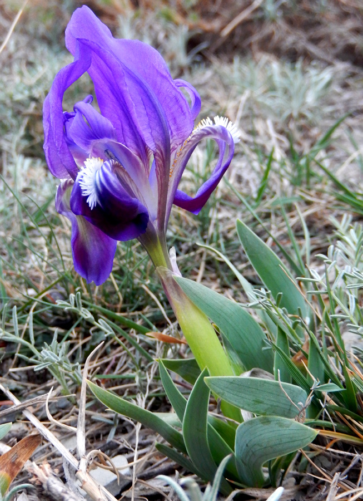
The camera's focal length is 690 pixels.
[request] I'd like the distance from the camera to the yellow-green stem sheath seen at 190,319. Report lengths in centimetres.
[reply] 18.6 cm
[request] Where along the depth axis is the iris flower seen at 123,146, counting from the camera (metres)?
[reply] 0.181 m
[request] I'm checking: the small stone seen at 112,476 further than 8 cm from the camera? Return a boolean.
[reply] True
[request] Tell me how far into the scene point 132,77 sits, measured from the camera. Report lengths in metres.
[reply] 0.178 m
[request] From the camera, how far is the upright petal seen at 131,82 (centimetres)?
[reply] 17.8 cm
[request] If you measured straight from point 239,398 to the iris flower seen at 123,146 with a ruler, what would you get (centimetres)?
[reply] 7.2 cm
